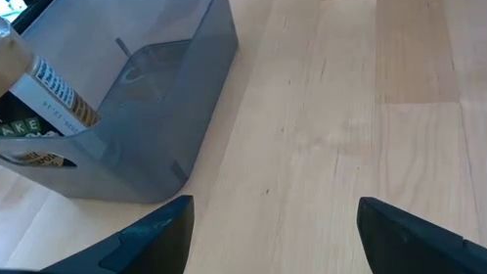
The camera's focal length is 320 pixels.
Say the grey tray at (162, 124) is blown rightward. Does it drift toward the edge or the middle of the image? the middle
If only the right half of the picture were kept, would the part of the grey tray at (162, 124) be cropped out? yes
